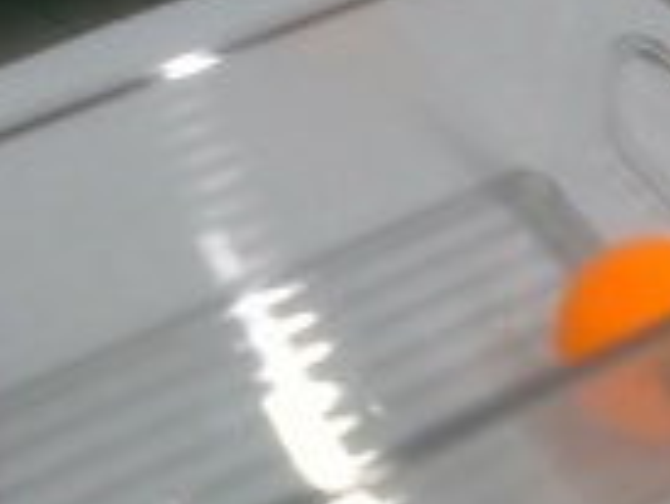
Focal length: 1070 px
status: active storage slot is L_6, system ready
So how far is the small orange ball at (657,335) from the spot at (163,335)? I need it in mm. Roughly 127 millimetres.
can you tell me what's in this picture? it's a blurry close-up of a clear, ridged plastic surface with a bright streak of glare and a round orange thing at the right edge.
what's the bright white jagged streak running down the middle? glare from a light
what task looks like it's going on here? it's hard to tell from this one blurry view, but it may involve the round orange item by the clear plastic.
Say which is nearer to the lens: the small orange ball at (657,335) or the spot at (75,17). The small orange ball at (657,335).
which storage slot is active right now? the active storage slot is L_6.
